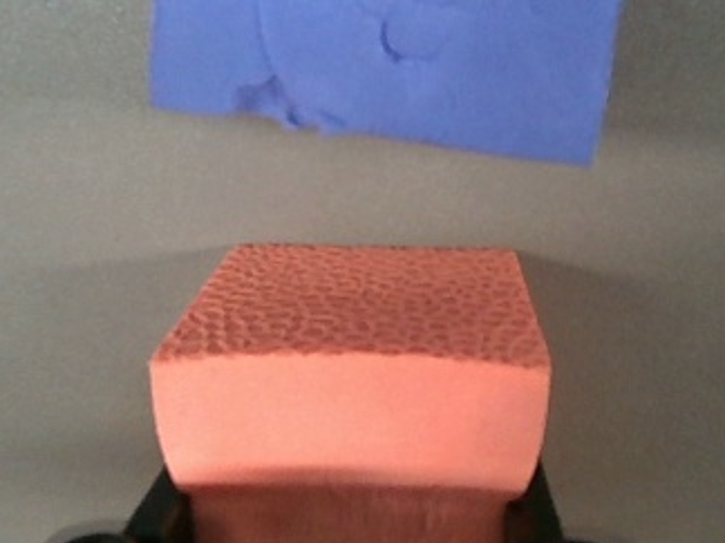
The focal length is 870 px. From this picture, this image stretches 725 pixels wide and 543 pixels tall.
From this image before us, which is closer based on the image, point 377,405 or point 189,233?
point 377,405

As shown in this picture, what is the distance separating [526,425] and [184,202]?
0.087 meters

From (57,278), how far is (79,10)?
57mm

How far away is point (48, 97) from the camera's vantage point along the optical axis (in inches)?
6.96

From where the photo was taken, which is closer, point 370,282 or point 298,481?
point 298,481

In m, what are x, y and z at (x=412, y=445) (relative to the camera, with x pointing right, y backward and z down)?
(0.008, -0.138, 0.027)

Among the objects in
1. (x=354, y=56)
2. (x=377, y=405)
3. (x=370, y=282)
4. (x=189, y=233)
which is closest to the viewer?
(x=354, y=56)

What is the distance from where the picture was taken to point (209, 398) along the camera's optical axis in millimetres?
137

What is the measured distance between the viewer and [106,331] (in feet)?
0.633

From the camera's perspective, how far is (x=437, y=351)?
0.135 meters

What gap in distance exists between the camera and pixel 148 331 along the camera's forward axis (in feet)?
0.630

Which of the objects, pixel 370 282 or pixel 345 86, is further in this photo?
pixel 370 282

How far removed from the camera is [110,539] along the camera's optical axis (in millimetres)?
125

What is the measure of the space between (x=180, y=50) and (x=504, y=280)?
8.0 cm

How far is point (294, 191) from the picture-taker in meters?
0.179

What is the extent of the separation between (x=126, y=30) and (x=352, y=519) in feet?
0.336

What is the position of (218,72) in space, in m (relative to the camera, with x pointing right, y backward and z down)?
(-0.019, -0.114, -0.026)

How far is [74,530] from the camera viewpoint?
0.209 meters

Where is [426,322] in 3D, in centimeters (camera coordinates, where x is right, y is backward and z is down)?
(1.1, -14.6, 0.8)

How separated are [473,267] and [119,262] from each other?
0.075 meters

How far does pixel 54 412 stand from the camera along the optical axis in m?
0.200

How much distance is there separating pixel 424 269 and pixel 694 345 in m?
0.062

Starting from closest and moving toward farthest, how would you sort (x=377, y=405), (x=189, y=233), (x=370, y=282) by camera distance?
1. (x=377, y=405)
2. (x=370, y=282)
3. (x=189, y=233)
